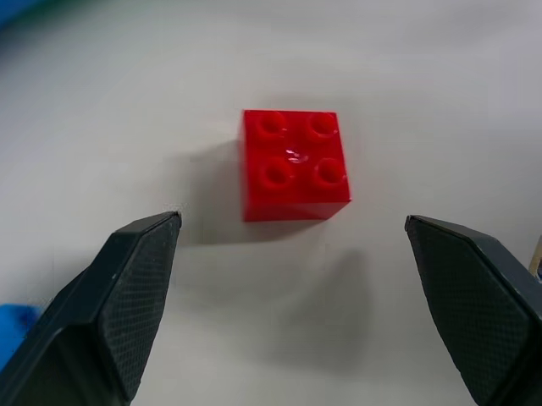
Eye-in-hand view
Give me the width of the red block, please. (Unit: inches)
1.2
